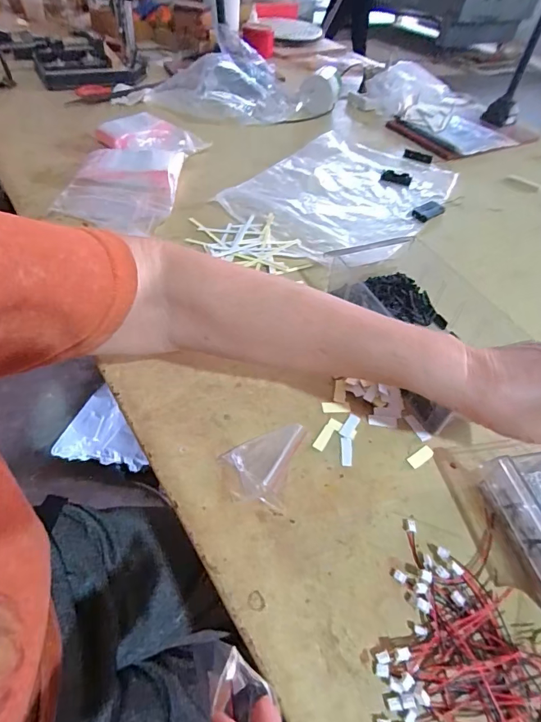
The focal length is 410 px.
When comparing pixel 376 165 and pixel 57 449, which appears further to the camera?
pixel 57 449

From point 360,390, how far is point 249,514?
0.540 feet

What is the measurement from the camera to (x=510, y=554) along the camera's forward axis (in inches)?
13.33

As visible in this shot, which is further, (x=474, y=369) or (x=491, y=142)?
(x=491, y=142)

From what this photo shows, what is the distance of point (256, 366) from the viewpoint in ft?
1.428

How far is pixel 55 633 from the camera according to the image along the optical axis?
0.355 m

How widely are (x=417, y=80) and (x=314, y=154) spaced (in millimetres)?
420

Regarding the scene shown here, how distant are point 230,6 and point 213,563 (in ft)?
5.196

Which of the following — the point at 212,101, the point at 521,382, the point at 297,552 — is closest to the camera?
the point at 521,382

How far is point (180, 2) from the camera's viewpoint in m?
1.203

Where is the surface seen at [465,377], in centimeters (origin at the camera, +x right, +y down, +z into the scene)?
(13.2, 1.1, 27.8)

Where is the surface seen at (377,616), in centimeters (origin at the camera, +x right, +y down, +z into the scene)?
(7.6, 18.1, 30.4)

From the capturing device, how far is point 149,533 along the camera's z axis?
1.713 feet

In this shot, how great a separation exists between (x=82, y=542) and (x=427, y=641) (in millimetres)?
360

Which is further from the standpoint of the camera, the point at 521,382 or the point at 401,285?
the point at 401,285

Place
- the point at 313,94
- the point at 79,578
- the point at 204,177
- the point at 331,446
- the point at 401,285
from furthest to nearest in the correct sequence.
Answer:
the point at 313,94 > the point at 204,177 > the point at 401,285 > the point at 79,578 > the point at 331,446

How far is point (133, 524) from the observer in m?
0.519

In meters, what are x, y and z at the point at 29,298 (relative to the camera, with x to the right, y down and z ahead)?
(-0.134, -0.035, 0.223)

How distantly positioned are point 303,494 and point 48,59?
3.671 feet

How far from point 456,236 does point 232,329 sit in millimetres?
504

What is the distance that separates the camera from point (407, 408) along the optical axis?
0.416 m

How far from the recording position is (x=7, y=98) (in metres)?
0.851

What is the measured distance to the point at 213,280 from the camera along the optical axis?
0.951 ft
